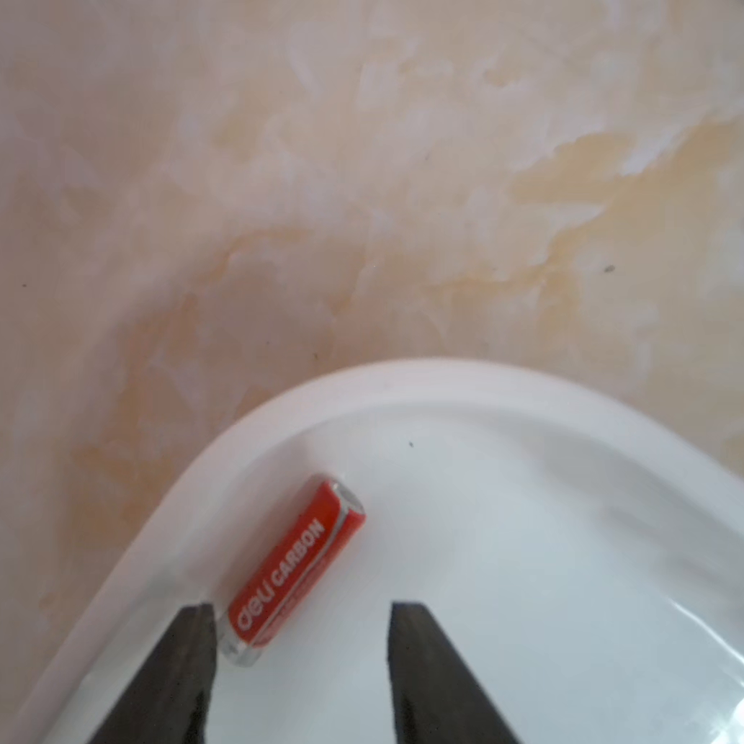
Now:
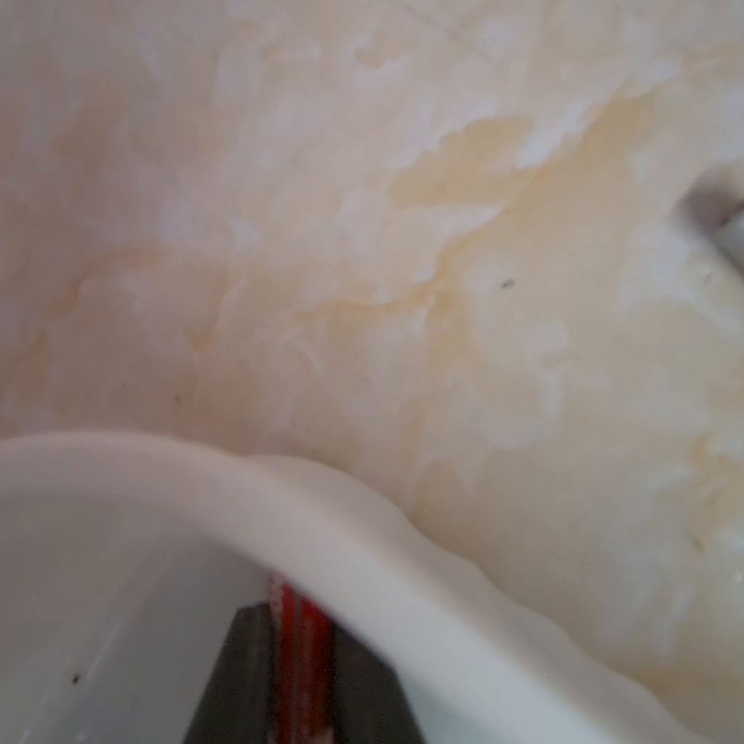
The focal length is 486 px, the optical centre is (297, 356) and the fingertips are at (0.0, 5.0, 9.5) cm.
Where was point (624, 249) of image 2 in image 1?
[706, 245]
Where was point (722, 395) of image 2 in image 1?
out of view
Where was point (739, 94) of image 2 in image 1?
out of view
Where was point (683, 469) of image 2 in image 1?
out of view
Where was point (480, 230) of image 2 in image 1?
[588, 224]
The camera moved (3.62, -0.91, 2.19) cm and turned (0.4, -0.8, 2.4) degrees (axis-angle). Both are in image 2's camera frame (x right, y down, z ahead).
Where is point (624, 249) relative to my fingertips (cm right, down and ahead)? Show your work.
In image 1: (706, 245)
Lens distortion: small
Without the rotation = (706, 245) rotated by (-0.4, 0.8, -2.4) degrees = (712, 230)
Shift in x = 712 - 624 = 88 px
Pixels from centre = 712 - 297 = 415 px
Depth = (focal length · move right - pixels from centre · move ahead) / shift = (486 · 3.62 - 415 · 2.19) / 88 = (1759.32 - 908.85) / 88 = 850.47 / 88 = 9.7 cm
Right of the camera = (x - centre x) · depth / focal length = (624 - 297) · 9.7 / 486 = 6.5 cm
Down from the camera = (y - centre y) · depth / focal length = (249 - 356) · 9.7 / 486 = -2.1 cm
Offset = (right, down, depth) - fingertips = (6.5, -2.1, 9.7) - (0.0, 5.0, 9.5) = (6.5, -7.1, 0.2) cm
If I closed now, would that point be between the fingertips? no
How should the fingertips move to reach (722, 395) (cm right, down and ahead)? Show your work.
In image 1: out of view, so can't triangulate
Estimated depth ≈ 8.9 cm
Right of the camera = (x - centre x) · depth / focal length = (722 - 297) · 8.9 / 486 = 7.8 cm
Down from the camera = (y - centre y) · depth / focal length = (395 - 356) · 8.9 / 486 = 0.7 cm
Offset = (right, down, depth) - fingertips = (7.8, 0.7, 8.9) - (0.0, 5.0, 9.5) = (7.8, -4.3, -0.6) cm
If I closed now, would that point be between the fingertips? no
